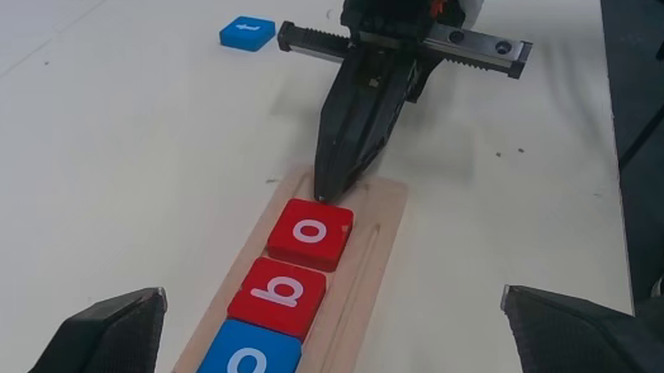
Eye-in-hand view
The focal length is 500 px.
Question: From this view, does the red tile appear wider than 5 cm? (yes/no)
Answer: no

Question: To place the red tile at the blue block near (x=249, y=367), would a person move it down or up in the picture?
Answer: down

